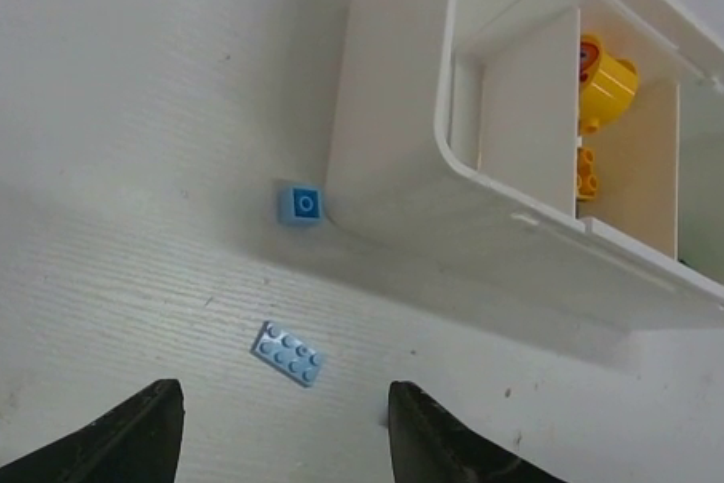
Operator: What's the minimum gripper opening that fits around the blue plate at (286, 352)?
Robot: 1.7 cm
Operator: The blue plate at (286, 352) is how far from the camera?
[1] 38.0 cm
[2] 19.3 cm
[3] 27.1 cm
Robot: [3]
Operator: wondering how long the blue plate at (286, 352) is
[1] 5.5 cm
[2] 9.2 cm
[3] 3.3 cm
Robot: [3]
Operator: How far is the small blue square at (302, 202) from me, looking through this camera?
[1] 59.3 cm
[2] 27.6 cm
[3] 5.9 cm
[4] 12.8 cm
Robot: [2]
